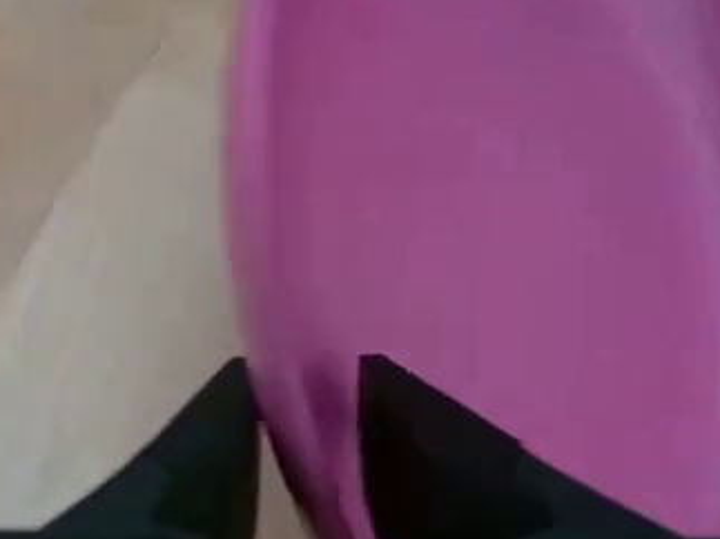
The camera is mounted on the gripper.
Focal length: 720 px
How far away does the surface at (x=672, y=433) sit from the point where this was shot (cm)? From where the picture was taken, the surface at (x=672, y=433) is about 16.6 cm away.
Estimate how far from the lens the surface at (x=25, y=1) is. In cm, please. The estimated depth of the surface at (x=25, y=1) from the camera is 21.7 cm.
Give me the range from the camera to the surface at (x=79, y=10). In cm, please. The surface at (x=79, y=10) sits 22.1 cm from the camera.
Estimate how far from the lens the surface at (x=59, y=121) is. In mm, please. In camera coordinates, the surface at (x=59, y=121) has a depth of 199 mm.
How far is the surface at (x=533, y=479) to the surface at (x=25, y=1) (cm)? The vector from the surface at (x=533, y=479) to the surface at (x=25, y=1) has a length of 21.9 cm.
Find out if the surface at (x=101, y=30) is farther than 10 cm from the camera Yes.
